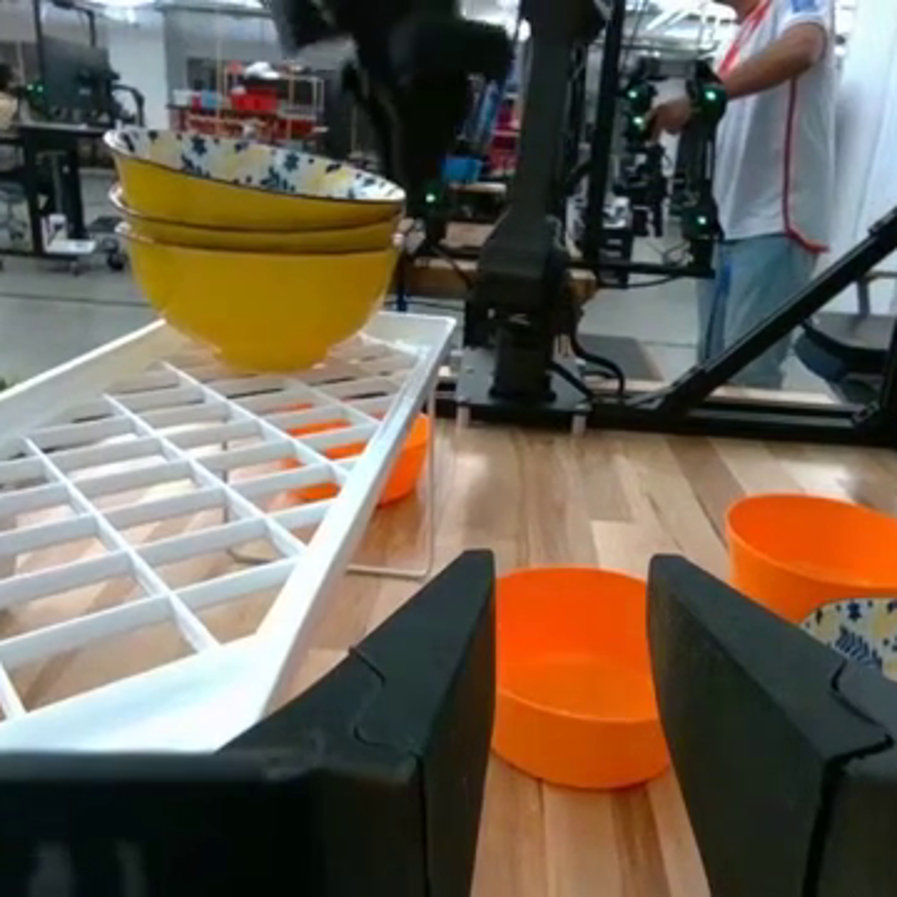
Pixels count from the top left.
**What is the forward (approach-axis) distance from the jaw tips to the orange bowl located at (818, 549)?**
Roughly 357 millimetres ahead of the tips.

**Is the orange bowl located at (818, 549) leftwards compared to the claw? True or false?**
false

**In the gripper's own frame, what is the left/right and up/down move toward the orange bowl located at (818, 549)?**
Move 180 millimetres to the right and 172 millimetres down.

